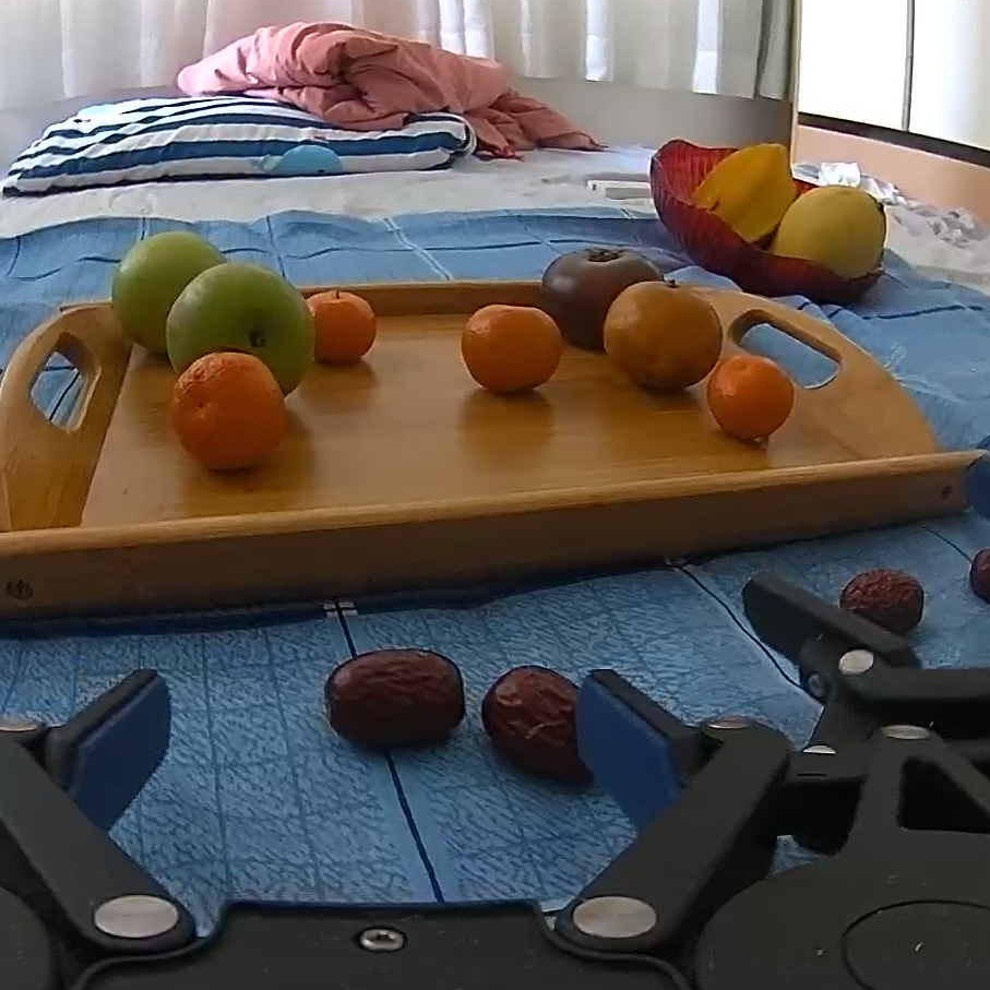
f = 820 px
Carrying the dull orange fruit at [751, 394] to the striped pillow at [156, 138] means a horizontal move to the left in the frame.
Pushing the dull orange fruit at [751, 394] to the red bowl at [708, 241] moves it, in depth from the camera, farther
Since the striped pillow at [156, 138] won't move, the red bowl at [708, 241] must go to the left in the image to meet it.
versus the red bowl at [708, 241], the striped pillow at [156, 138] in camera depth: farther
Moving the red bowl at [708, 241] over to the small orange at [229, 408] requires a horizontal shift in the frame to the left.
